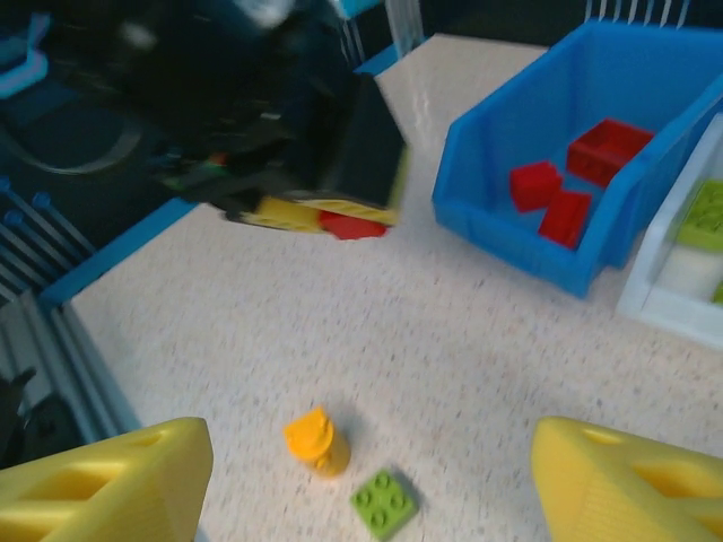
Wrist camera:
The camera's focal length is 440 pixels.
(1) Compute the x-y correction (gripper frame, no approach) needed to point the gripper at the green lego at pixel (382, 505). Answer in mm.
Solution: right: 10 mm, then down: 184 mm
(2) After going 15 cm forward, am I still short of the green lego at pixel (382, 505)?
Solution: no
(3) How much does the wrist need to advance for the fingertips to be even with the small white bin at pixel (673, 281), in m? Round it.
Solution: about 0.24 m
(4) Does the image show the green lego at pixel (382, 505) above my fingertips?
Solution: no
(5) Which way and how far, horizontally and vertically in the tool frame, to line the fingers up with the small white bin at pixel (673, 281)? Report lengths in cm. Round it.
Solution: right: 25 cm, then down: 9 cm
